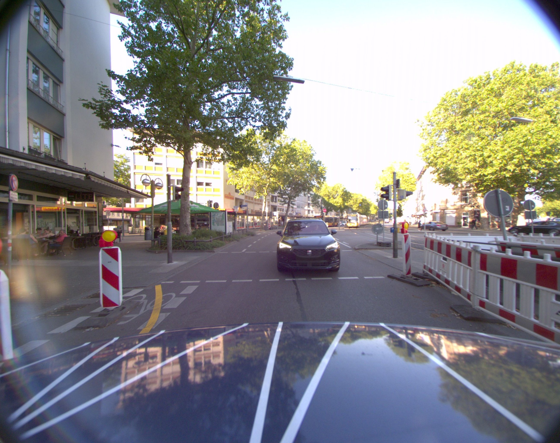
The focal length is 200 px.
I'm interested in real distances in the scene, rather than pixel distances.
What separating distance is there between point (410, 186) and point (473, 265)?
179ft

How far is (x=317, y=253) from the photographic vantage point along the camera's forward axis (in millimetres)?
5386

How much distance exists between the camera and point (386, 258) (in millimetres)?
8205

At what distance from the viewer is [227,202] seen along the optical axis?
109ft

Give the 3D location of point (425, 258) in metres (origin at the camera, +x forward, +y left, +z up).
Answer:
(4.98, -3.66, -0.87)

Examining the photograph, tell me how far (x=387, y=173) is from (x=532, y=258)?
65133 mm

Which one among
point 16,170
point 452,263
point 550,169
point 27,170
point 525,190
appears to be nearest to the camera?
point 452,263

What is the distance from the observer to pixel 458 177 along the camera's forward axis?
26655 mm

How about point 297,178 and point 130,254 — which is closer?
point 130,254

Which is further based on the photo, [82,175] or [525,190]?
[525,190]

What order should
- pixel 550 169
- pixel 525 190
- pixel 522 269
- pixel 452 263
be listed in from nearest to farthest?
pixel 522 269 → pixel 452 263 → pixel 550 169 → pixel 525 190

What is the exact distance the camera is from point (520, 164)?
863 inches

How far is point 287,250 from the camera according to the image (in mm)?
5699

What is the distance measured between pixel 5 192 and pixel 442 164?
38.7 meters

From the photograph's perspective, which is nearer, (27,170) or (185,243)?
(27,170)

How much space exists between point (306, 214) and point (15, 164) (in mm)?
75374

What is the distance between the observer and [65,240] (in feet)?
29.0

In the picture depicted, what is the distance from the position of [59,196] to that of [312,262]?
14847mm

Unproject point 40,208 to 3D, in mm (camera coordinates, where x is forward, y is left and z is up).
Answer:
(9856, 12052, 769)

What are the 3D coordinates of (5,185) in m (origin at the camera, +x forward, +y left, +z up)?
(4.89, 6.87, 0.96)

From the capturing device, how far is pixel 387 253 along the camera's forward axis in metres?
9.17

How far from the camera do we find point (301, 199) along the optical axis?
74.3 meters

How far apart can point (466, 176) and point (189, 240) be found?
37871 mm
